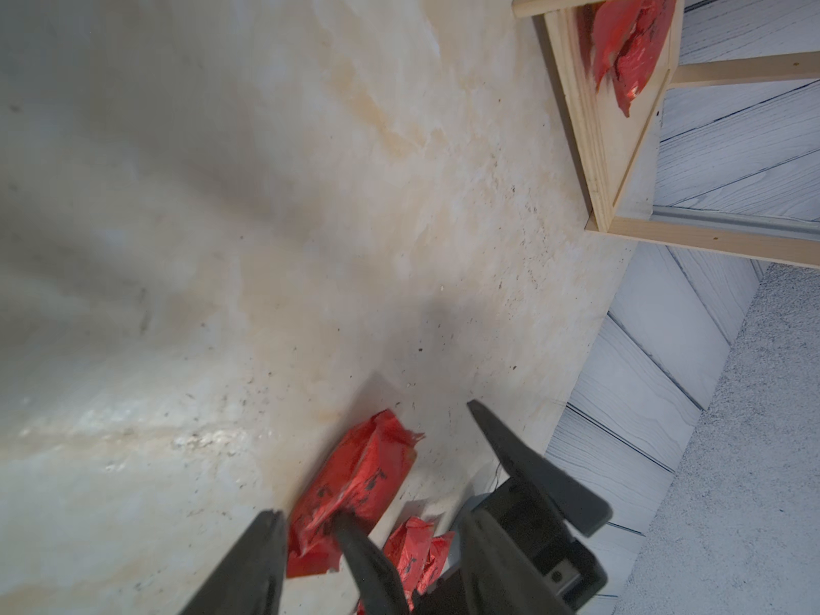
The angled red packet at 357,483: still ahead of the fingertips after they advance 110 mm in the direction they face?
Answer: no
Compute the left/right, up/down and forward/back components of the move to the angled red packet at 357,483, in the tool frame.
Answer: 3 mm to the left; 62 mm down; 63 mm forward
